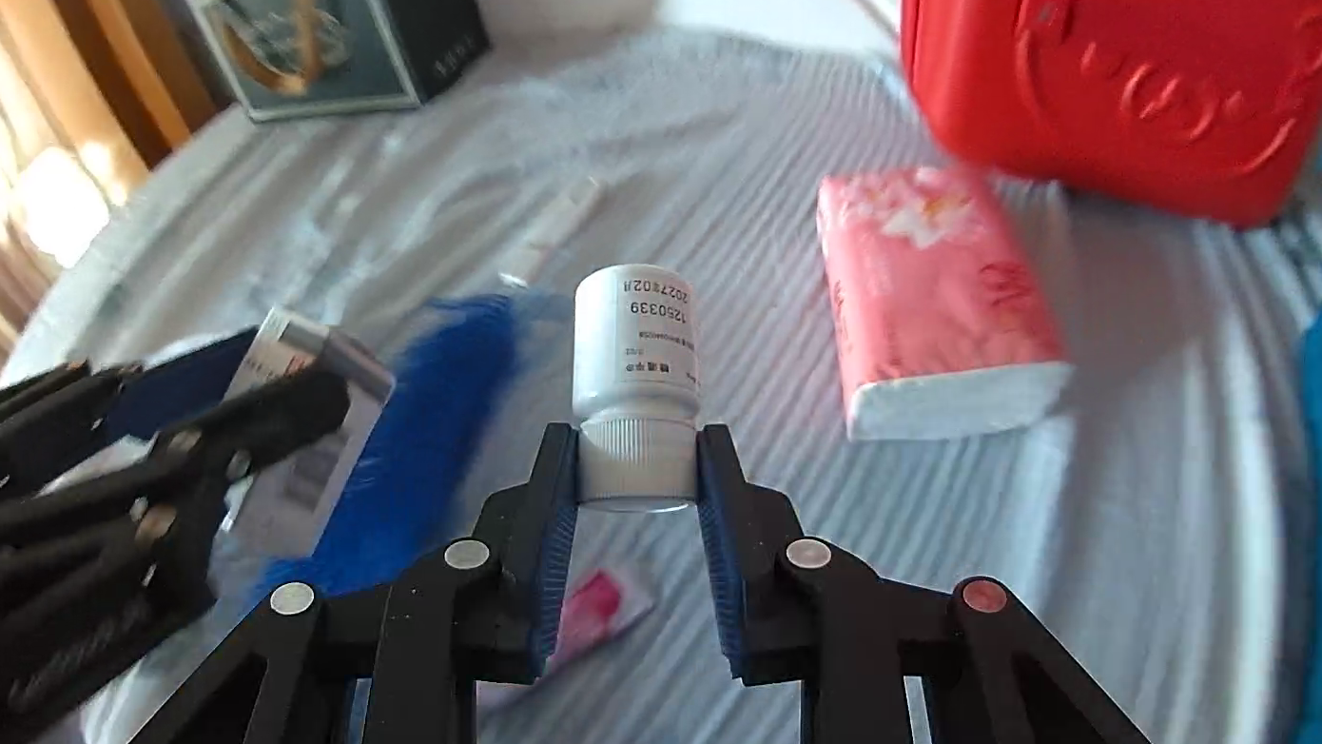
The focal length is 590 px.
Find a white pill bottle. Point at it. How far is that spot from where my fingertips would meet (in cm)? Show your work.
Where the fingertips would meet: pixel (641, 450), depth: about 12.9 cm
White pill bottle: pixel (633, 348), depth: about 11.8 cm
Forward = object depth - fingertip depth = 11.8 - 12.9 = -1.1 cm
Right of the fingertips: about -0.2 cm
Down from the fingertips: about -2.4 cm
Straight-line distance = sqrt(forward^2 + right^2 + down^2) = sqrt((-1.1)^2 + (-0.2)^2 + (-2.4)^2) = 2.6 cm
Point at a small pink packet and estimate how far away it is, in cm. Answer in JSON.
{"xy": [598, 615], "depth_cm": 19.7}
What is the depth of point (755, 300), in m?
0.285
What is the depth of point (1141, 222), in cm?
26.6
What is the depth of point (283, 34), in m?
0.427
